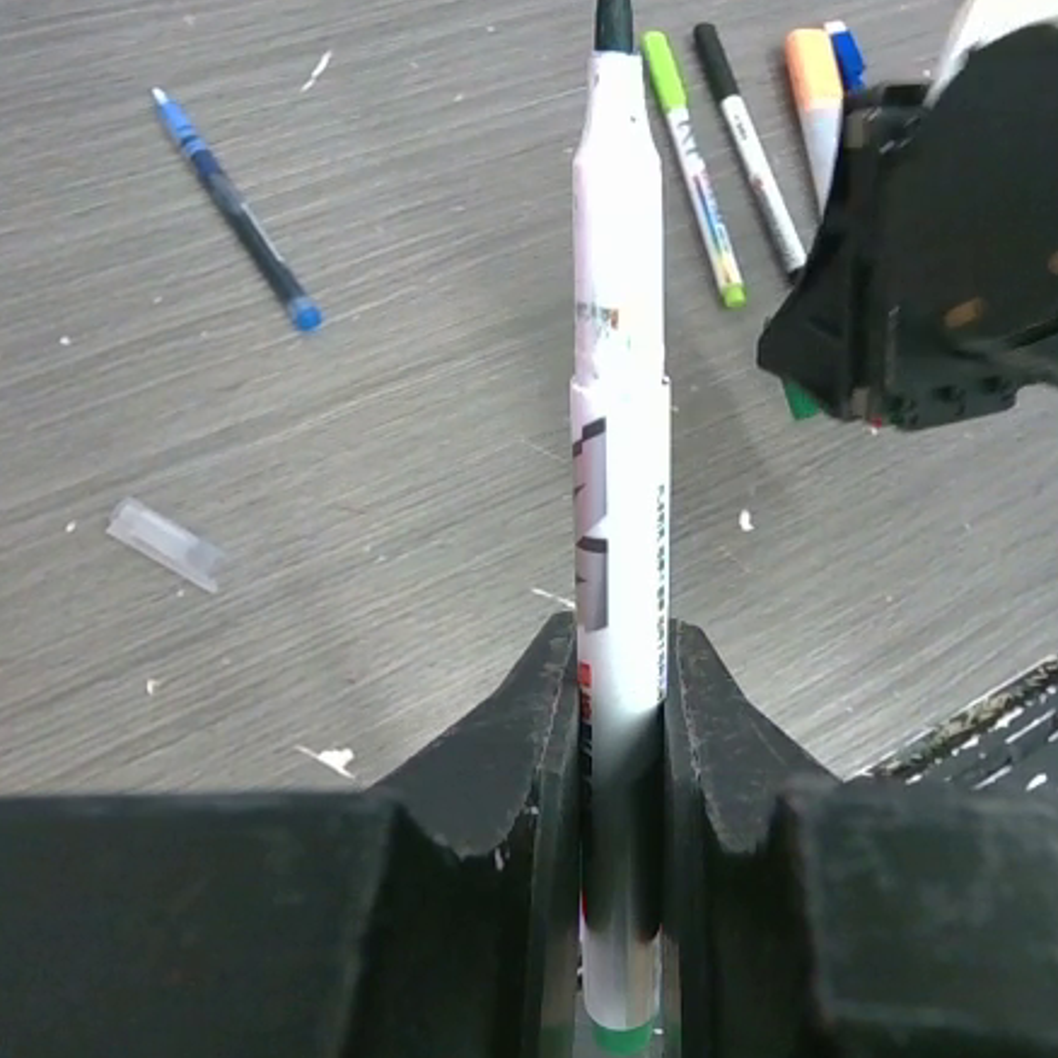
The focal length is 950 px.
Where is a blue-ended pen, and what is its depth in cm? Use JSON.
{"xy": [305, 317], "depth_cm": 37.3}
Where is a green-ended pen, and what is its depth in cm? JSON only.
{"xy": [655, 42], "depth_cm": 44.4}
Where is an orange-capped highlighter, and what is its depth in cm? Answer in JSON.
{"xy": [810, 54], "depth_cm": 45.6}
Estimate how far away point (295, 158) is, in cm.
39.5
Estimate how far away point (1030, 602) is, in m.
0.430
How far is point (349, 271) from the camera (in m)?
0.388
